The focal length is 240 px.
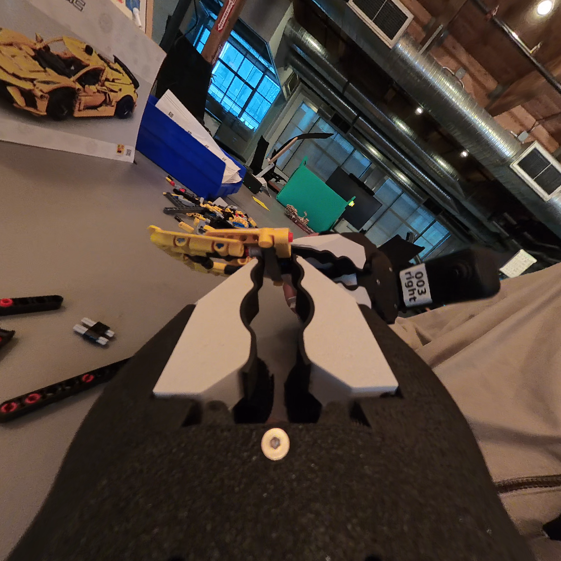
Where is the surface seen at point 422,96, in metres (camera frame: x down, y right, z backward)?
(-2.368, 1.834, -3.031)

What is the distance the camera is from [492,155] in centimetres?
306.0

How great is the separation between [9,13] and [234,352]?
0.389m

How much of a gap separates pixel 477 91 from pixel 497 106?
0.402 m

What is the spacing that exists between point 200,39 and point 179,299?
6652mm

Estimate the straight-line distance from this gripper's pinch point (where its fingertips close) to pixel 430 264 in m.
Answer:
0.160

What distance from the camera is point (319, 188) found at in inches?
56.65

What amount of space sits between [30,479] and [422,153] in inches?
223.67

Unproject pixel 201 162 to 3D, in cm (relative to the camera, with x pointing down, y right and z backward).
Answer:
(-26.5, -17.8, -52.9)

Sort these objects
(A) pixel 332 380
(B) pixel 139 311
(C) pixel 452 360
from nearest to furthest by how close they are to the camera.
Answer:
(A) pixel 332 380
(B) pixel 139 311
(C) pixel 452 360

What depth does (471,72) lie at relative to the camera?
3116 mm

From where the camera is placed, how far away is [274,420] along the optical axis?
0.215m

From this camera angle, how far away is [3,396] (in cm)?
12.1

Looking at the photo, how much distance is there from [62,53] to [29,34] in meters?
0.035

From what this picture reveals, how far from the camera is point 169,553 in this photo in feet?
0.121

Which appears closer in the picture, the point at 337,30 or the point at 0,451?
the point at 0,451

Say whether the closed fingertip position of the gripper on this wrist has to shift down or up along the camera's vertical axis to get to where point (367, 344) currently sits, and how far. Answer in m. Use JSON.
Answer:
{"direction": "down", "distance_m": 0.035}

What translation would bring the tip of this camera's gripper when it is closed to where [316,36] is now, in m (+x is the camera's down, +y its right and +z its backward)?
(-4.393, 0.648, -4.107)

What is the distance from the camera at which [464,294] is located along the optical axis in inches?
7.71

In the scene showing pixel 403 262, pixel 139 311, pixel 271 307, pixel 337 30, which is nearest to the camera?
pixel 139 311

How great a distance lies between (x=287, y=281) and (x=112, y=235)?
22.9 cm

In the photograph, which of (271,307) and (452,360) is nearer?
(452,360)

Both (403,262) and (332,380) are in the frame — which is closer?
(332,380)

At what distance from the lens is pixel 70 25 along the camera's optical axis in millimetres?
264

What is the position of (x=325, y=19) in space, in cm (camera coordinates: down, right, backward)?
(-420.8, 72.7, -378.9)

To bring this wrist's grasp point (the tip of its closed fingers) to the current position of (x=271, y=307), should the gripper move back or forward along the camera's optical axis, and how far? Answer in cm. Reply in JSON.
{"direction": "forward", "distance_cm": 22.1}

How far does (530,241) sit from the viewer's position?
431.2 centimetres
